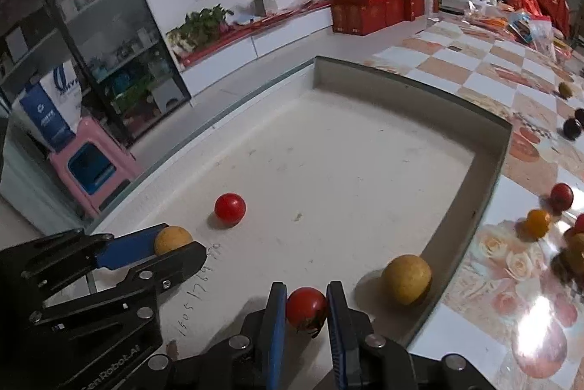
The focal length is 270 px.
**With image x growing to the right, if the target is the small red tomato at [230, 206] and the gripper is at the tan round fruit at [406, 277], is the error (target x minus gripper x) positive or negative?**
negative

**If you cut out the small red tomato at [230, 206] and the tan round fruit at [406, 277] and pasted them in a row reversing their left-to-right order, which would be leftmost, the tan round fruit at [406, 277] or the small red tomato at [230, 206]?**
the tan round fruit

